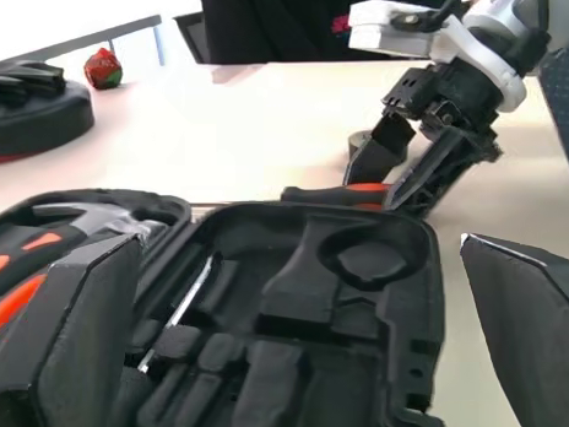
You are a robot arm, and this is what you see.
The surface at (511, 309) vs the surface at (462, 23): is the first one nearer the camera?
yep
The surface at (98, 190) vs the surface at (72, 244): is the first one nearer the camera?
nope
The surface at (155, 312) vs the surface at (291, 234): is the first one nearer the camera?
yep
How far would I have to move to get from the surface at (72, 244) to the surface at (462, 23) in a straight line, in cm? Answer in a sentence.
The distance of the surface at (72, 244) from the surface at (462, 23) is about 28.2 centimetres.
